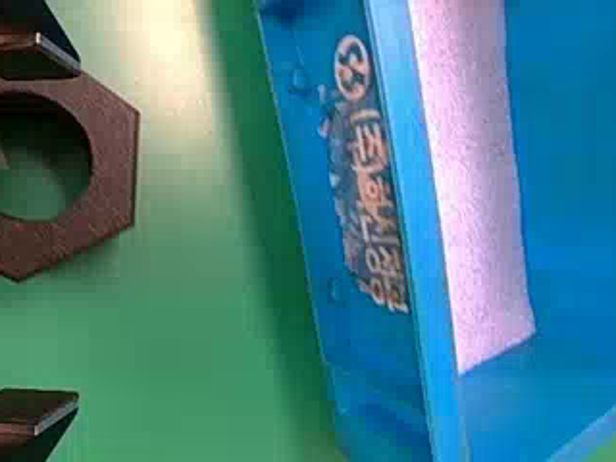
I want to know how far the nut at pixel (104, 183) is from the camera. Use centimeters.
The nut at pixel (104, 183) is at a depth of 17.0 cm.

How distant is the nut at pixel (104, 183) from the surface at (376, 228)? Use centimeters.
The surface at (376, 228) and the nut at pixel (104, 183) are 13.5 cm apart.

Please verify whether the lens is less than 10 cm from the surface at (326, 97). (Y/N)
N

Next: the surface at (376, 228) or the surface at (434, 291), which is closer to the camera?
The surface at (376, 228) and the surface at (434, 291) differ in depth, and the closer of them is the surface at (434, 291).

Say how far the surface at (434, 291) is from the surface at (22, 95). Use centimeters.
Going straight from the surface at (434, 291) to the surface at (22, 95) covers 19.2 cm.

